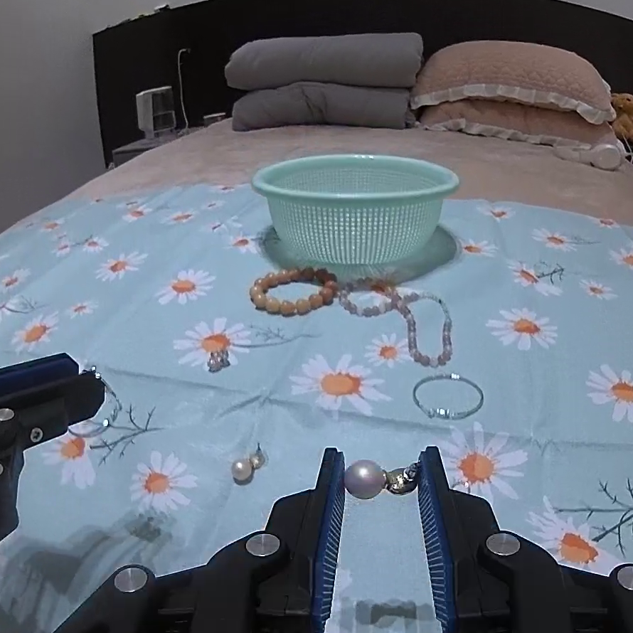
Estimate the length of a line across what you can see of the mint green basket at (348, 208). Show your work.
True span: about 15.7 cm
Opposite edges: (269, 209), (440, 209)
Span in the image = 440 - 269 = 171 px
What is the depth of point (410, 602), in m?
0.171
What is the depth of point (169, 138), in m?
1.494
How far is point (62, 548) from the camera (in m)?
0.170
